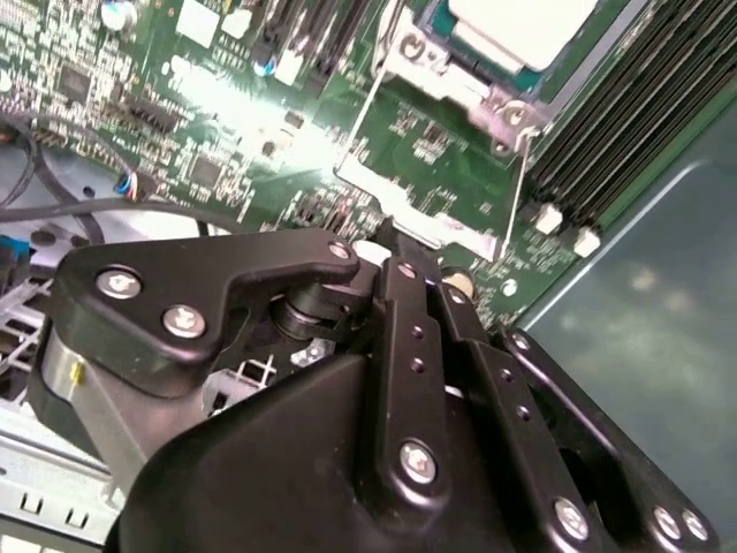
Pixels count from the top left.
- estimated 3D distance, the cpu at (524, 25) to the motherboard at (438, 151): 2.1 in
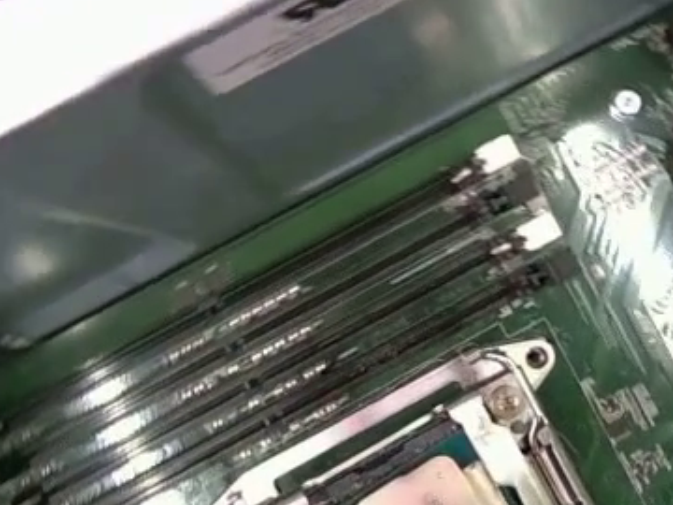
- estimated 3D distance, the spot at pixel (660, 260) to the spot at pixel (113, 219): 5.4 in
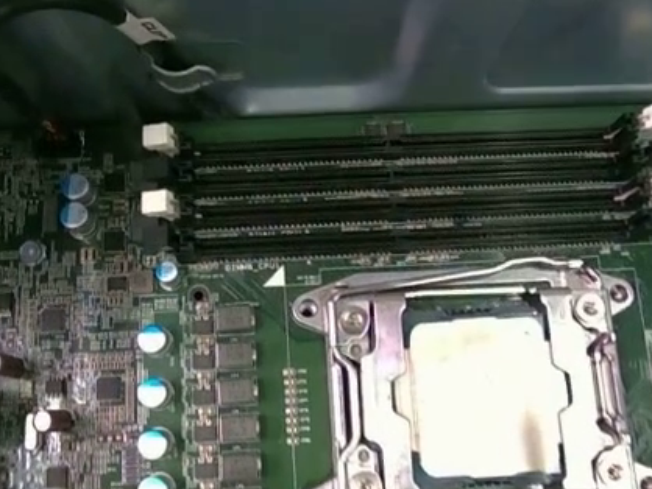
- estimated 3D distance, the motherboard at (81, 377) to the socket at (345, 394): 3.0 in
